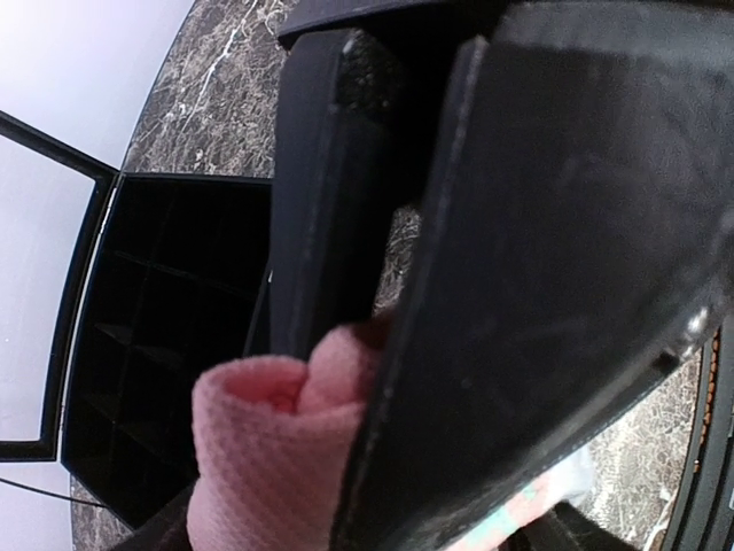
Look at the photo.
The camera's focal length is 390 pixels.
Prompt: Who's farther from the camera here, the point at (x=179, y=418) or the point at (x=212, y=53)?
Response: point at (x=212, y=53)

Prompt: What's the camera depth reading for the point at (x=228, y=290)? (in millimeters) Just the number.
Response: 318

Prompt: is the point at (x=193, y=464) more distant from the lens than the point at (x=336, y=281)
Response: Yes

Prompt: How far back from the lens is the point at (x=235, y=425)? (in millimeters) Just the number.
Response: 40

